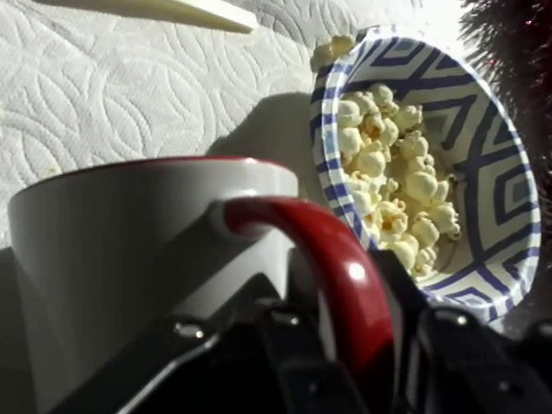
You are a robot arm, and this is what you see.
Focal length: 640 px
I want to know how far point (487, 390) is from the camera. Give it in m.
Depth: 0.096 m.
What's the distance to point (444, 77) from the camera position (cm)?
Somewhere near 35.1 cm.
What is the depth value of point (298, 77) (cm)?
Looks like 33.1 cm.
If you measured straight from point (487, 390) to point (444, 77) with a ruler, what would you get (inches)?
Somewhere around 10.9 in.
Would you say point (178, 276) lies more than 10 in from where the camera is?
no
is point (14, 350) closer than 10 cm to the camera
no
